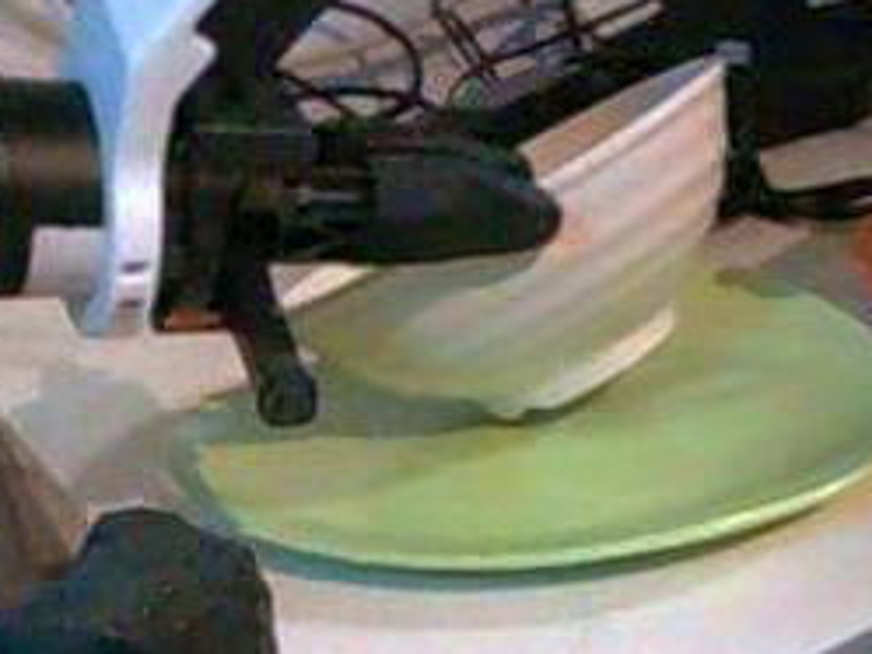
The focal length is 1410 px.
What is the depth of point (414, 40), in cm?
88.3
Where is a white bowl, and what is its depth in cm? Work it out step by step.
Position in the image: (527, 330)
Endpoints: (398, 389), (727, 145)
Apparent span = sqrt((727 - 398)^2 + (389 - 145)^2) = 410 px
Actual span: about 11.7 cm
Distance = focal length * actual span / apparent span = 1410 * 11.7 / 410 = 40.2 cm
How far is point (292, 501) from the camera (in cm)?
41.6
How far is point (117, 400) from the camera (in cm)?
54.9
